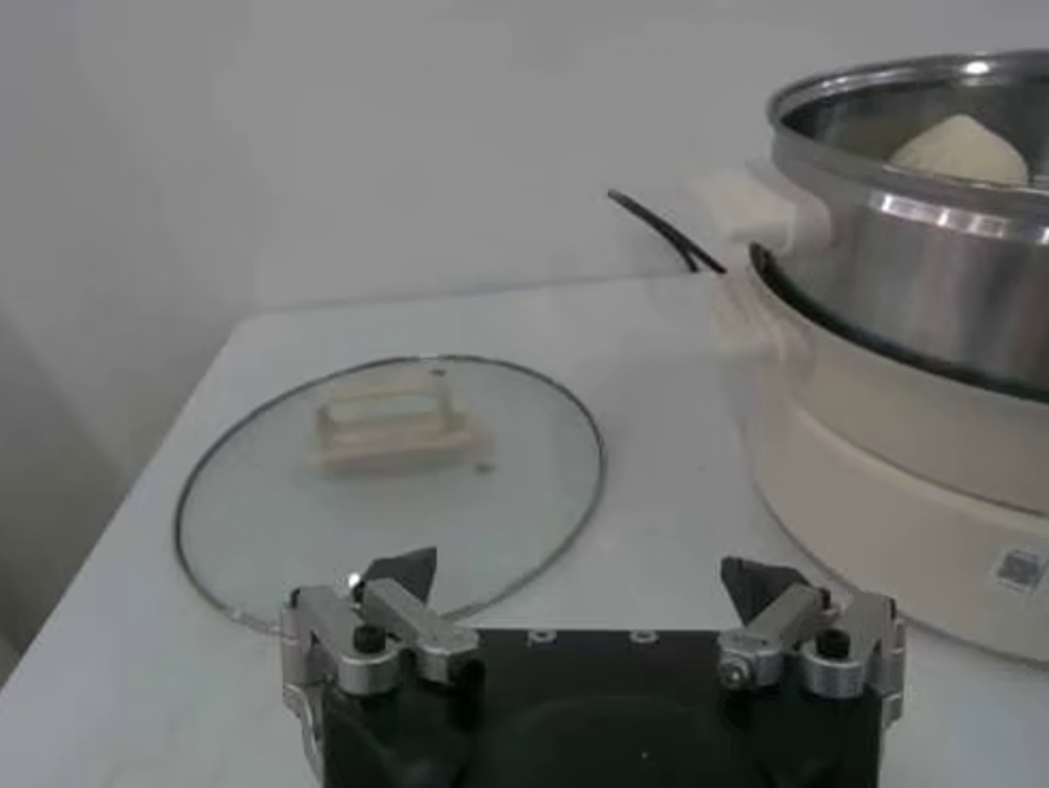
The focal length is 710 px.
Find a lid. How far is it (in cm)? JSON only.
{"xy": [392, 482], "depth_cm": 44.4}
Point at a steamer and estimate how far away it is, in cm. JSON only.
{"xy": [1011, 343], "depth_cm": 24.7}
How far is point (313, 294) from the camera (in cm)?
66.7
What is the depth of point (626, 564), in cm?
37.8
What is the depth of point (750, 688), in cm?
14.6
